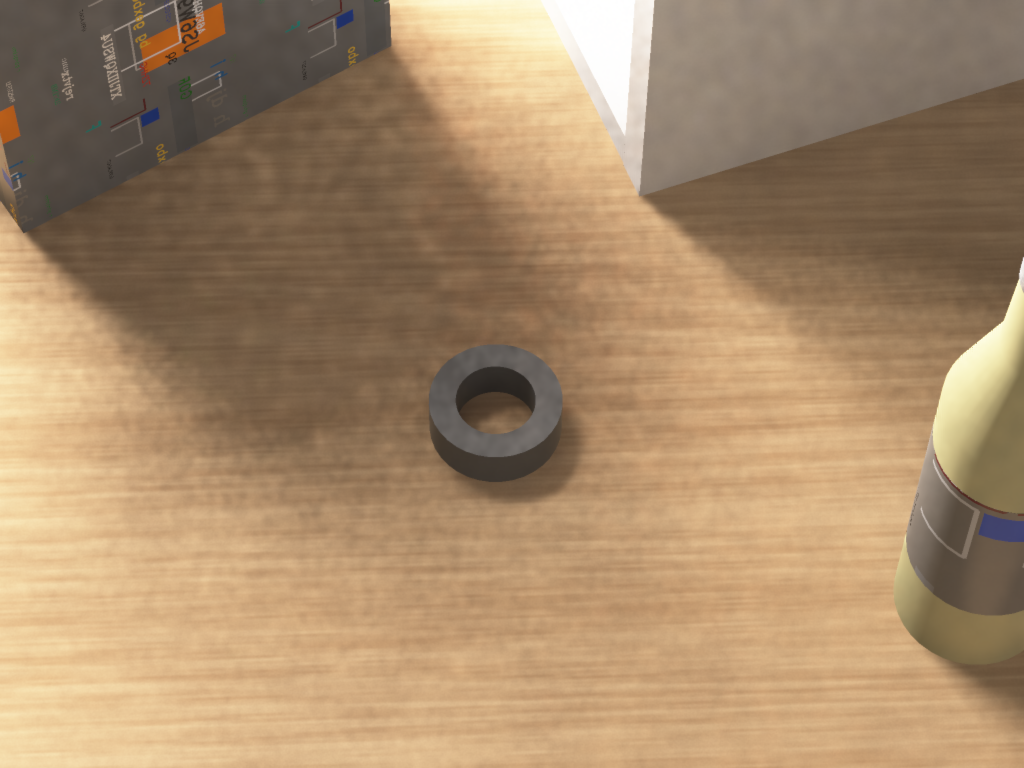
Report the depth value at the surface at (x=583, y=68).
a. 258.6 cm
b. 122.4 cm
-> b. 122.4 cm
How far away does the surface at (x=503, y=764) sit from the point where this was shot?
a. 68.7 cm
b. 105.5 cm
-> b. 105.5 cm
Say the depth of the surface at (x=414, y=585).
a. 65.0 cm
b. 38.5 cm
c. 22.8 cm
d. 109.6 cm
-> d. 109.6 cm
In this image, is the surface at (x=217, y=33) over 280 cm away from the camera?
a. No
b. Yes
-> a. No
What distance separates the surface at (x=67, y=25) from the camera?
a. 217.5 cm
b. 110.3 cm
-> b. 110.3 cm
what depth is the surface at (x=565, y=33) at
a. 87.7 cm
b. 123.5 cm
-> b. 123.5 cm
